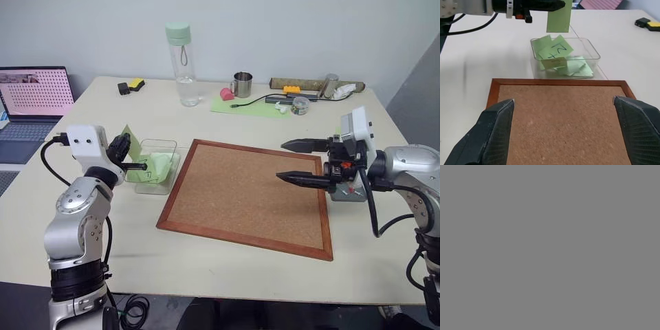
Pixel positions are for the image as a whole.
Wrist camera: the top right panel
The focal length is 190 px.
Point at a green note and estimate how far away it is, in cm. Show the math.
Pixel: (558, 14)
Endpoints: (547, 13), (570, 15)
Size in pixels = √((570 - 547)² + (15 - 13)²) = 23 px
True size ≈ 4.7 cm
Depth = focal length × true size / size in pixels = 190 × 4.7 / 23 = 38.8 cm
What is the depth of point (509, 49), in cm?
48.4
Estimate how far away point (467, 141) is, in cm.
6.4
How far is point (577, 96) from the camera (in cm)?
36.7
